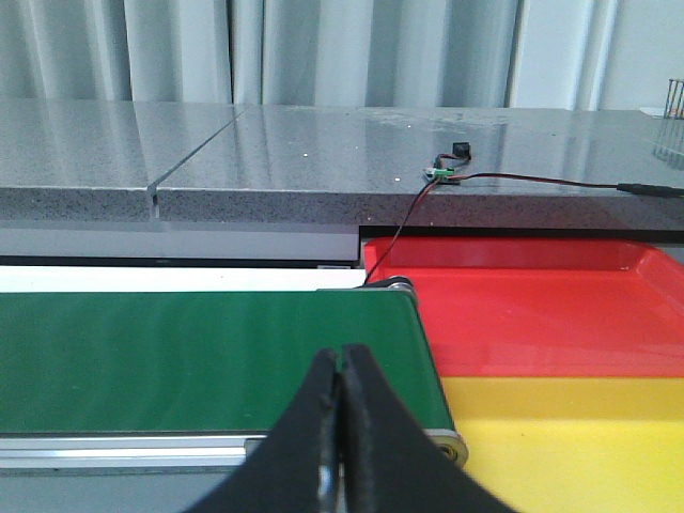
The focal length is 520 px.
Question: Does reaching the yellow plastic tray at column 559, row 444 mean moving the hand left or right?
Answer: right

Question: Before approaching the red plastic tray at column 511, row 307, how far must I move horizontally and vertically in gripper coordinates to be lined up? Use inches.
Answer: 6.5in to the right, then 6.7in down

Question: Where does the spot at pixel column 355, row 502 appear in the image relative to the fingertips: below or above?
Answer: below

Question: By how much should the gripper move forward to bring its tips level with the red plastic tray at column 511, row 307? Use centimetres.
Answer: 37.0cm

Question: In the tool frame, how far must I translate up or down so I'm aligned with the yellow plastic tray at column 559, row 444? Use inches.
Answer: 7.1in down

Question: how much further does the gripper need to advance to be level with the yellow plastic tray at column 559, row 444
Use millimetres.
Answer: 190mm

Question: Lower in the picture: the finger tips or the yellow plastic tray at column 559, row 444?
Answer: the yellow plastic tray at column 559, row 444

